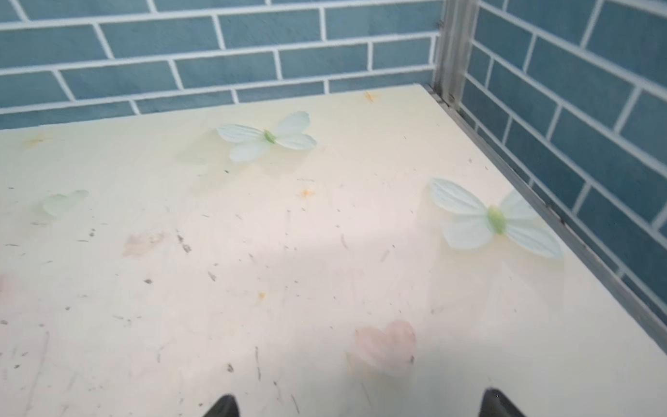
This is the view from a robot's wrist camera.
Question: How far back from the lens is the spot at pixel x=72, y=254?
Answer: 25.5 centimetres

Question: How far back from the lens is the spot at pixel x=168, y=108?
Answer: 45.1 centimetres

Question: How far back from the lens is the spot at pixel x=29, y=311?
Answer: 22.1 centimetres

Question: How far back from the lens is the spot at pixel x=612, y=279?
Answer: 25.8 centimetres

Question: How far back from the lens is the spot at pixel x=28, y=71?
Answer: 40.3 centimetres

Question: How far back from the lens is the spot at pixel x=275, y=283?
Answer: 22.4 centimetres

